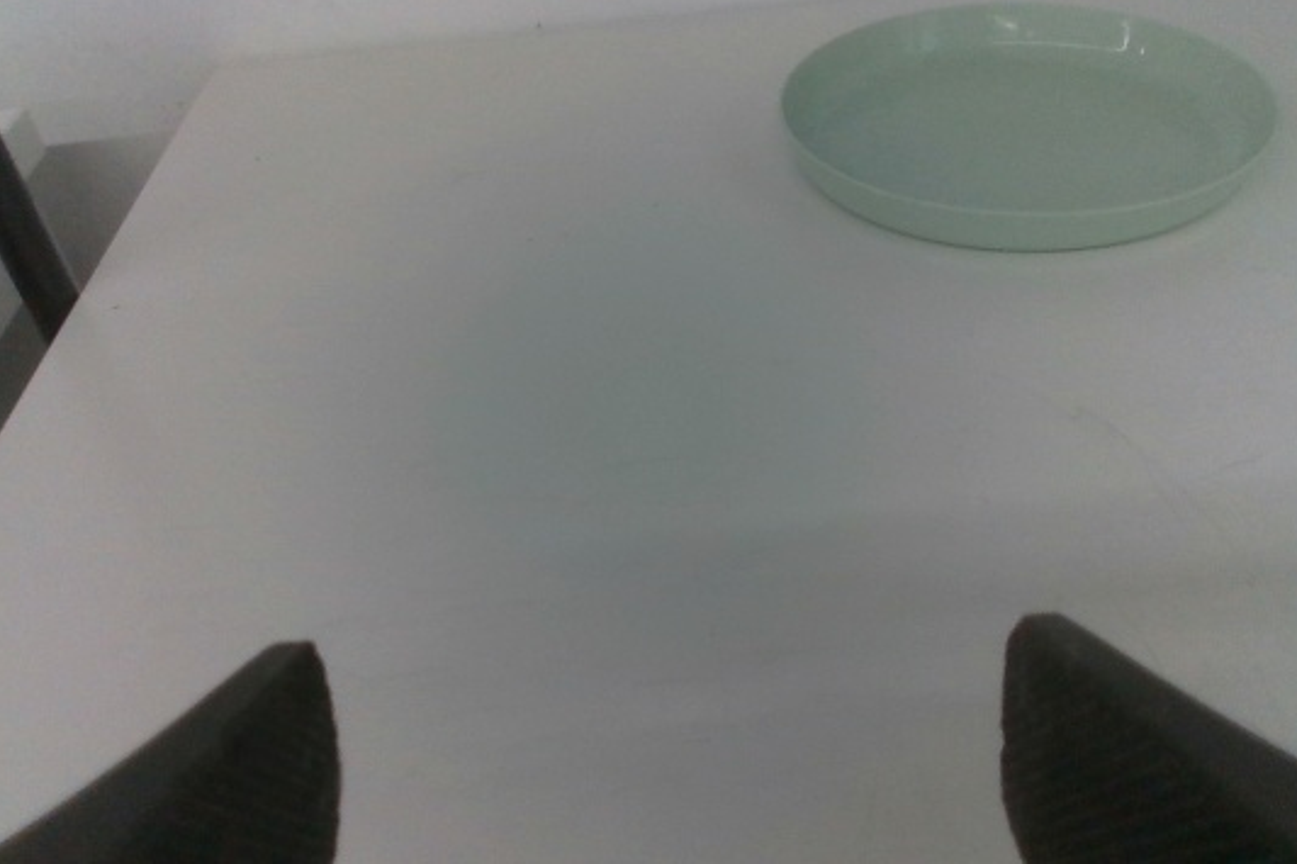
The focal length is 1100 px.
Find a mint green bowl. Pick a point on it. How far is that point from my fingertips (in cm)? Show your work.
Where the fingertips would meet: at (689, 696), depth ≈ 11.9 cm
Mint green bowl: at (1008, 125), depth ≈ 45.3 cm
Ahead = object depth - fingertip depth = 45.3 - 11.9 = 33.4 cm
Right of the fingertips ≈ 14.1 cm
Down from the fingertips ≈ -15.4 cm
Total distance = √(ahead² + right² + down²) = √(33.4² + 14.1² + (-15.4)²) = 39.4 cm
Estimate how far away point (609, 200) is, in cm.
43.9
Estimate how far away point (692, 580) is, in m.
0.279
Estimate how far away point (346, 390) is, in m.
0.357
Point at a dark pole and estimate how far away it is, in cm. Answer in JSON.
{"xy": [18, 247], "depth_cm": 40.6}
